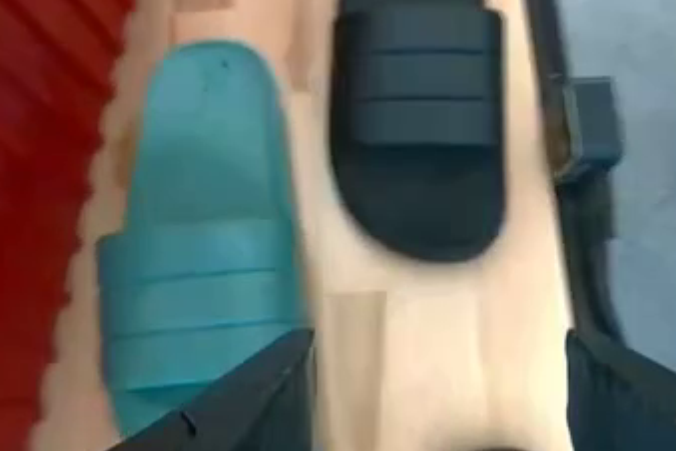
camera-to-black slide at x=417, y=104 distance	33 centimetres
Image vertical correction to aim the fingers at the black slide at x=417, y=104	Up
